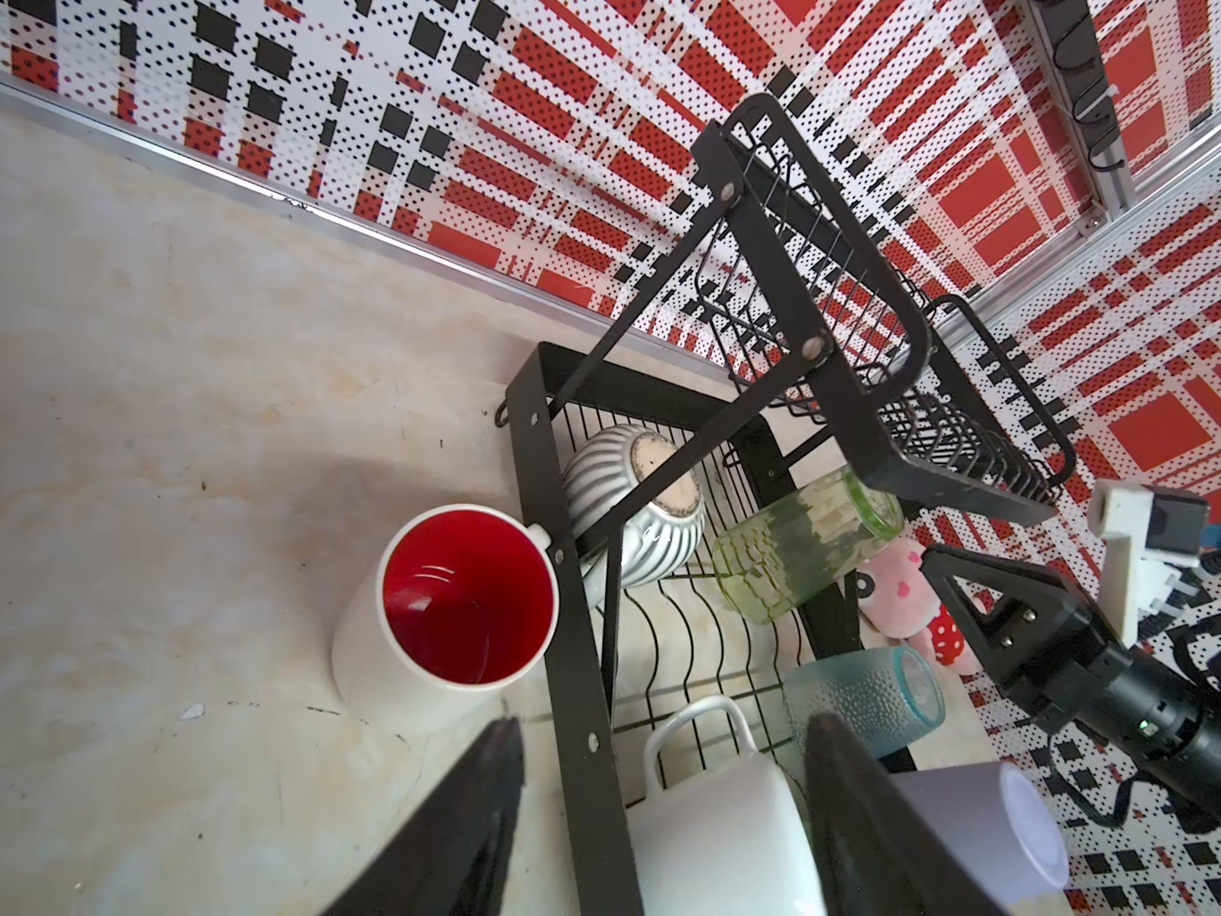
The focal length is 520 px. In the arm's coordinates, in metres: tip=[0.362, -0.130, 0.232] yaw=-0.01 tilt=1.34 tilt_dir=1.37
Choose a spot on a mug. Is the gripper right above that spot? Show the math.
Mug: pixel (447, 624)
Going straight down, the gripper lands at: (342, 899)
Error right in the picture ~ 0.005 m
Error up in the picture ~ 0.113 m
Picture right, in the arm's axes = (cos(yaw), sin(yaw)) = (cos(-0.01), sin(-0.01)) = (1.000, -0.010)
Picture up, in the arm's axes = (-sin(yaw), cos(yaw)) = (0.010, 1.000)
Move = error right * picture right + error up * picture up = 0.005 * (1.000, -0.010) + 0.113 * (0.010, 1.000) = (0.006, 0.113) m
Goal = tip + move = (0.362, -0.130) + (0.006, 0.113) = (0.368, -0.017) m
Distance to move = sqrt(0.006**2 + 0.113**2) = 0.113 m
Lined up (within 0.02 m)? 0.113 >= 0.02, so no
